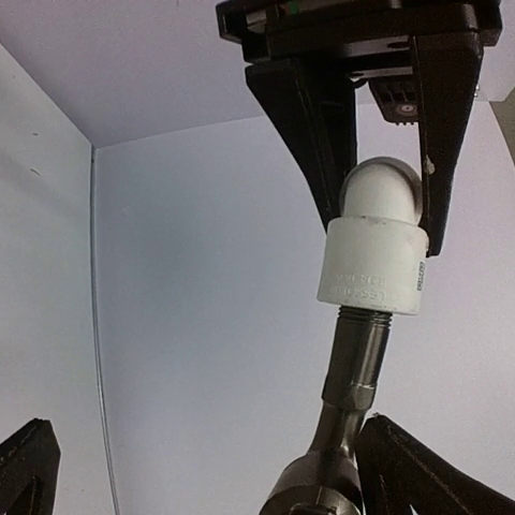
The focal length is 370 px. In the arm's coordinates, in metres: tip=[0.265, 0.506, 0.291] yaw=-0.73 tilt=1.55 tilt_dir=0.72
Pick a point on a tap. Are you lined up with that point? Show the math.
Tap: at (356, 366)
Going straight down, the gripper lands: left of the image
Offset right in the image ≈ 0.003 m
Offset up in the image ≈ 0.020 m
Image right, in the arm's axes = (cos(yaw), sin(yaw)) = (cos(-0.73), sin(-0.73)) = (0.745, -0.667)
Image up, in the arm's axes = (-sin(yaw), cos(yaw)) = (0.667, 0.745)
Move = offset right × image right + offset up × image up = 0.003 × (0.745, -0.667) + 0.020 × (0.667, 0.745) = (0.016, 0.013) m
New position = tip + move = (0.265, 0.506) + (0.016, 0.013) = (0.281, 0.519) m
Distance to move = √(0.016² + 0.013²) = 0.021 m
Lined up (within 0.02 m)? 0.021 ≥ 0.02, so no
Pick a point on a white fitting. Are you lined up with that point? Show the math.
White fitting: at (374, 269)
Going straight down, the gripper lands: left of the image
Offset right in the image ≈ -0.023 m (measured in the arm's xy plane; from this camera angle, the point appears right of the landing spot)
Offset up in the image ≈ 0.036 m
Image right, in the arm's axes = (cos(yaw), sin(yaw)) = (cos(-0.73), sin(-0.73)) = (0.745, -0.667)
Image up, in the arm's axes = (-sin(yaw), cos(yaw)) = (0.667, 0.745)
Move = offset right × image right + offset up × image up = -0.023 × (0.745, -0.667) + 0.036 × (0.667, 0.745) = (0.007, 0.042) m
New position = tip + move = (0.265, 0.506) + (0.007, 0.042) = (0.272, 0.548) m
Distance to move = √(0.007² + 0.042²) = 0.043 m
Lined up (within 0.02 m)? 0.043 ≥ 0.02, so no
